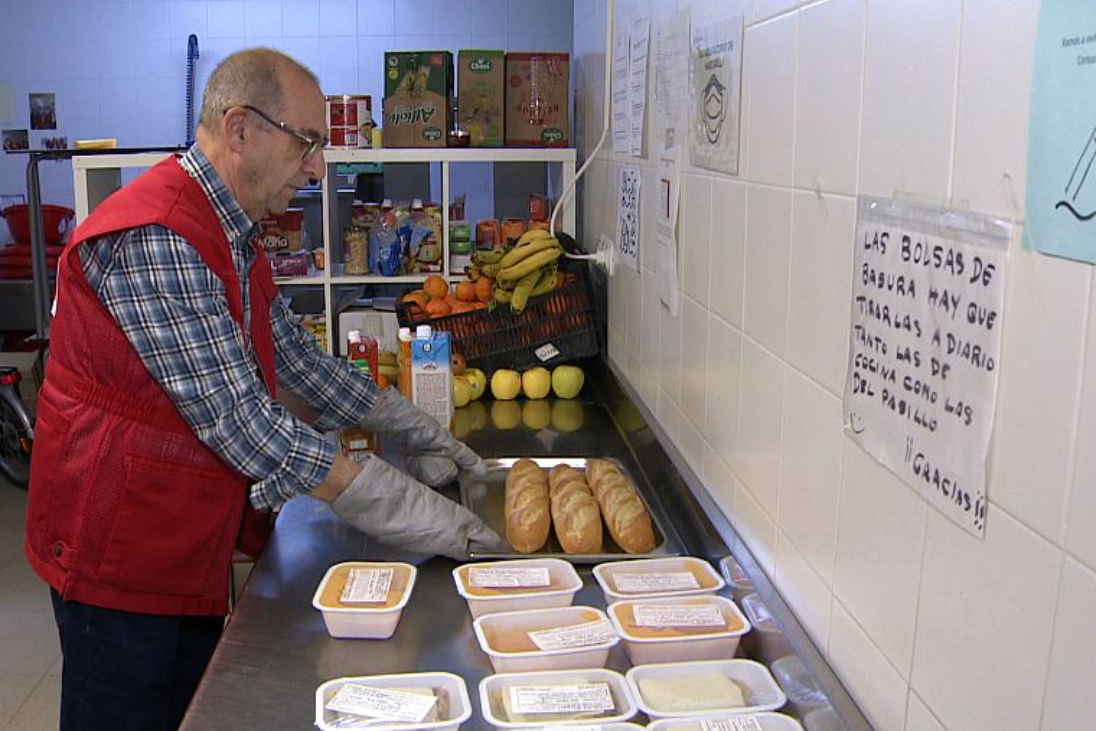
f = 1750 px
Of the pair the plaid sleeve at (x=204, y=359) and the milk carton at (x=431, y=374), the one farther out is the milk carton.
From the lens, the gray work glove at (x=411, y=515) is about 2.57 meters away.
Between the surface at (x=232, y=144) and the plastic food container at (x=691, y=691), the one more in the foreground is the plastic food container at (x=691, y=691).
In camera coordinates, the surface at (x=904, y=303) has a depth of 1.94 meters.
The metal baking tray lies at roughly 2.89 meters from the camera.
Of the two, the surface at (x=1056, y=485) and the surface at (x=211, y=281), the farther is the surface at (x=211, y=281).
